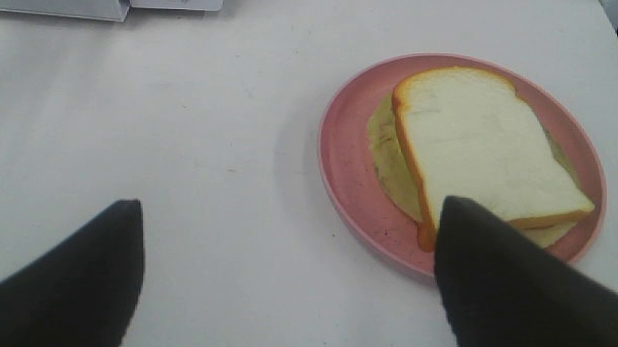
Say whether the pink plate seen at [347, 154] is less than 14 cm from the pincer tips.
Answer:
nope
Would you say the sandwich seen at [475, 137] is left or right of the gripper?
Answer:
right
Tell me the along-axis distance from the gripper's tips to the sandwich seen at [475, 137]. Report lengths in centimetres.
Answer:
23.4
